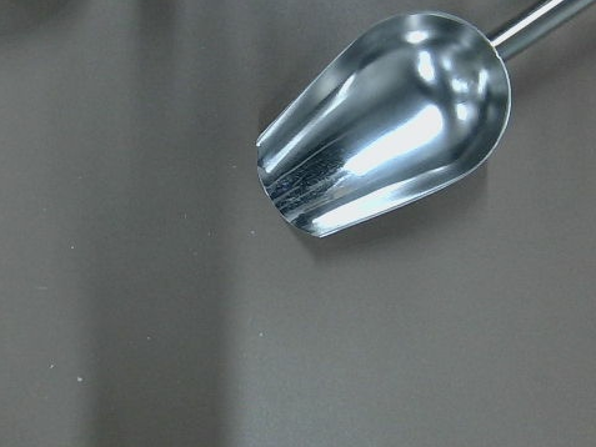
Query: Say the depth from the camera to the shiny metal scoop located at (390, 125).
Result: 329 millimetres
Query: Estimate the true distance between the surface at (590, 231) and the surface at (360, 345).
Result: 152 millimetres
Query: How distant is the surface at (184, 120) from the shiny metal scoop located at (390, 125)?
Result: 127 millimetres
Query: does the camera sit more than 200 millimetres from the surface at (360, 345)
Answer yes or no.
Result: Yes
